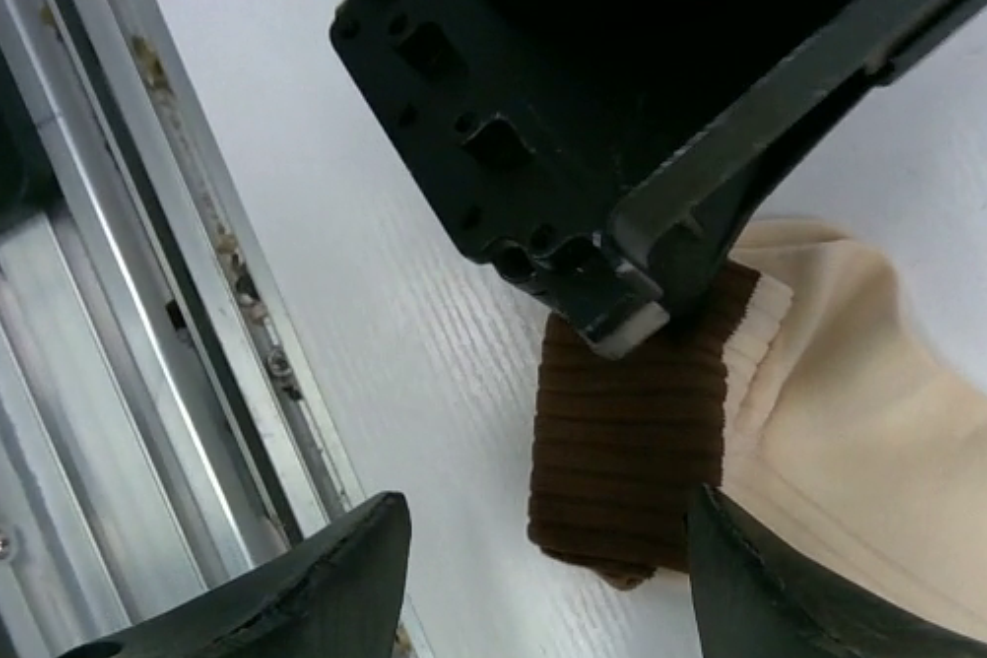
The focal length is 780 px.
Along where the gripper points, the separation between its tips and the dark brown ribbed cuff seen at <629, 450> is 2.5 centimeters.
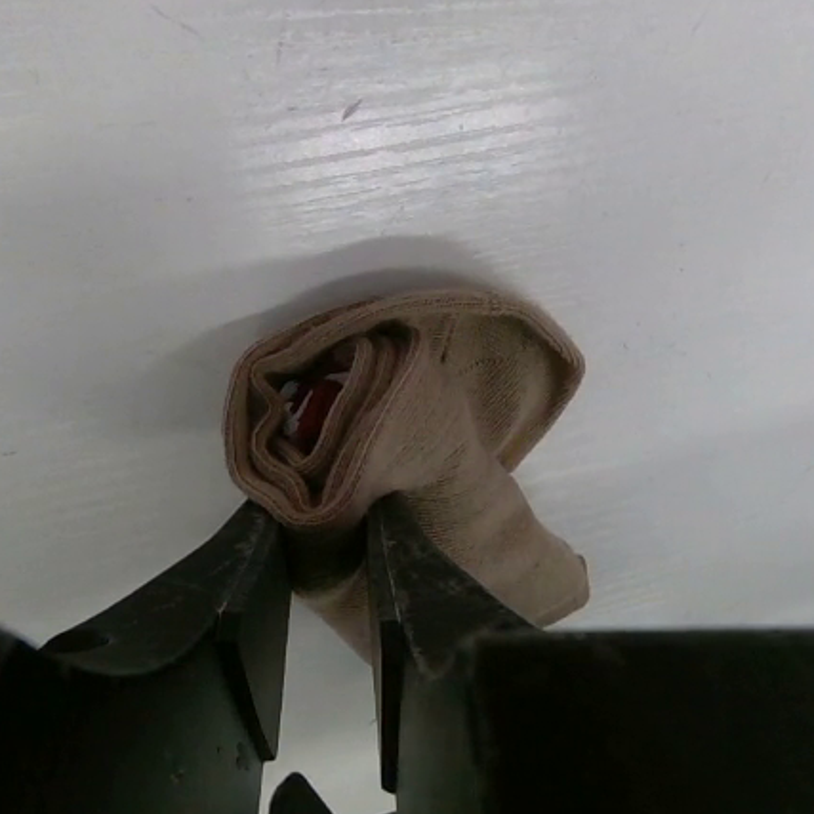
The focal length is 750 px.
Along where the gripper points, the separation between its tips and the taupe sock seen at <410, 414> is 0.9 centimeters.
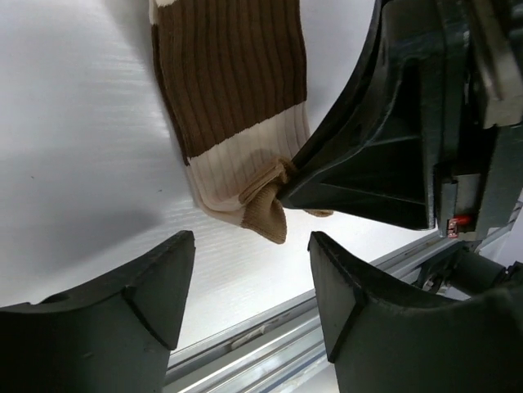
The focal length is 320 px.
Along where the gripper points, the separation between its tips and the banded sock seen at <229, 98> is 5.3 centimeters.
